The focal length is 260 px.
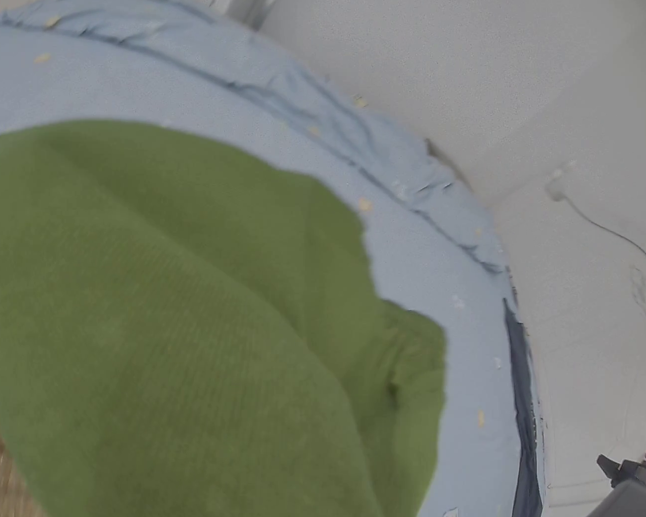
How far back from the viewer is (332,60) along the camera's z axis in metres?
1.213

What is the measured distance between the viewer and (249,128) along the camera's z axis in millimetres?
383

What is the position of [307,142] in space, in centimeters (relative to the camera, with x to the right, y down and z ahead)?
(-2.4, -21.9, 47.4)

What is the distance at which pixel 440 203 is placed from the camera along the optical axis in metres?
0.684

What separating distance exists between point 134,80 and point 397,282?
52.6cm

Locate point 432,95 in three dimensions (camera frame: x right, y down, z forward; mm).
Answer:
(648, -927, 1341)

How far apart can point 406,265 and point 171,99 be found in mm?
472

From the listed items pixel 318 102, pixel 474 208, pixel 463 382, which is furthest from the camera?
pixel 474 208

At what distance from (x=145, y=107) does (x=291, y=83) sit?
0.312 m

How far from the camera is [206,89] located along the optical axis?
0.381 m

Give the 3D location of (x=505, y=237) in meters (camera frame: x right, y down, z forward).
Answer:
(0.958, -0.128, 1.244)

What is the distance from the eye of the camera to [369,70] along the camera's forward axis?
1.256 metres

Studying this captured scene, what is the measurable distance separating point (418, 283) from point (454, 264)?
0.260 meters

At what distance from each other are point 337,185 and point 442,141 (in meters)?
1.476

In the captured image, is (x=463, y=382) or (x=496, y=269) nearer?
(x=463, y=382)

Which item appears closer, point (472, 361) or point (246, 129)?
point (246, 129)

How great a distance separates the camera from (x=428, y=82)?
1.283 metres

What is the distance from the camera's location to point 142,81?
30.1 cm

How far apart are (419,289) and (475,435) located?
28.9 centimetres

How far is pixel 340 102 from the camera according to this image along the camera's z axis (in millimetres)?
538

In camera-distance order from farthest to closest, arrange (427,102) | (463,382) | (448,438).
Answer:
1. (427,102)
2. (463,382)
3. (448,438)

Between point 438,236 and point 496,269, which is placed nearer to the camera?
point 438,236

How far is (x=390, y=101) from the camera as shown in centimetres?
138.7
